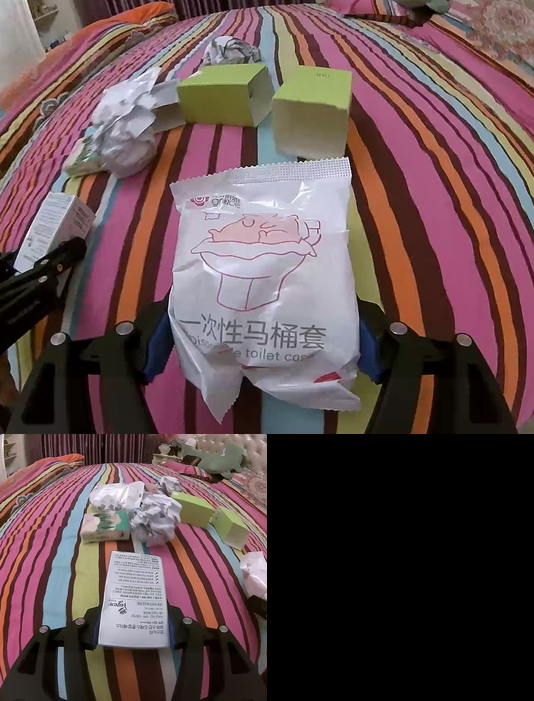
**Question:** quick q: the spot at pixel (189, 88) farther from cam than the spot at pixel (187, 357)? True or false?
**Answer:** true

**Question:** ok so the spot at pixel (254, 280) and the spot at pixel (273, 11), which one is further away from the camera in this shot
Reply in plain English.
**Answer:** From the camera's viewpoint, the farther of the spot at pixel (254, 280) and the spot at pixel (273, 11) is the spot at pixel (273, 11).

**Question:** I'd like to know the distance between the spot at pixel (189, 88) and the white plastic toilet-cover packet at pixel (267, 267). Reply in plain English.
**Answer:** From the spot at pixel (189, 88) to the white plastic toilet-cover packet at pixel (267, 267) it is 20.2 cm.

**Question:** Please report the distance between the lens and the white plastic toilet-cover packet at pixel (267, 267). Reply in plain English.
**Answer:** From where the picture was taken, the white plastic toilet-cover packet at pixel (267, 267) is about 8.5 cm away.

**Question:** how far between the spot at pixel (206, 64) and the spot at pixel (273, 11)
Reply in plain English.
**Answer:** The segment joining the spot at pixel (206, 64) and the spot at pixel (273, 11) has a length of 87.1 cm.

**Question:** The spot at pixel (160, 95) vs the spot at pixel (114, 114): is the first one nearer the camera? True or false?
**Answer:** false

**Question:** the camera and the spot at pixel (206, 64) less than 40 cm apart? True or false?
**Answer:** true

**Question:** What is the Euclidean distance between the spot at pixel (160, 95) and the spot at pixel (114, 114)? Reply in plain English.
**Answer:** In the real scene, the spot at pixel (160, 95) and the spot at pixel (114, 114) are separated by 8.2 cm, point to point.

